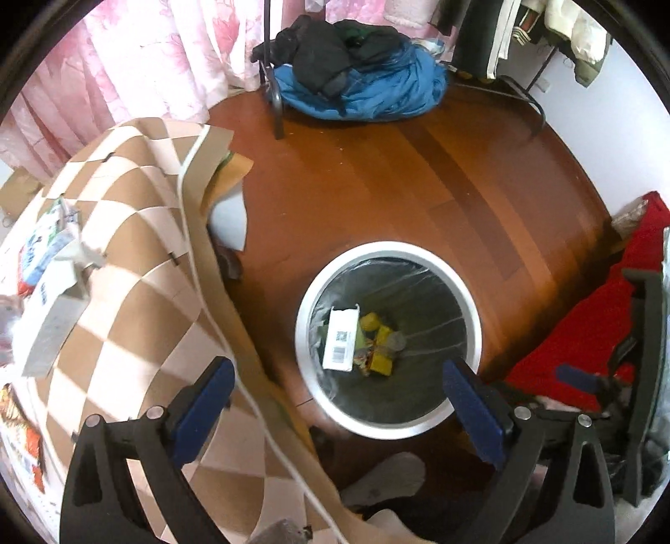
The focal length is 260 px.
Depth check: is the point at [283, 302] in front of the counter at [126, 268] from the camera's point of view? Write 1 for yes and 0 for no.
0
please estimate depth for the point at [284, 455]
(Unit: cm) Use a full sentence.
From the viewpoint of this photo, the point at [284, 455] is 17.0 cm away.
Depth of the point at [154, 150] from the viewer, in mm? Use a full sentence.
The range from the camera to the point at [154, 150] is 198 mm.
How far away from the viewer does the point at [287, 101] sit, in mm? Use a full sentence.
The z-distance from the camera to the point at [287, 101] is 618 mm.
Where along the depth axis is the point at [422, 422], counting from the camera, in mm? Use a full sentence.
The range from the camera to the point at [422, 422] is 265 mm.
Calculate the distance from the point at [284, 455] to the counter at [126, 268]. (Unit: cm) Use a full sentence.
The segment joining the point at [284, 455] and the counter at [126, 268] has a length of 18.3 cm.
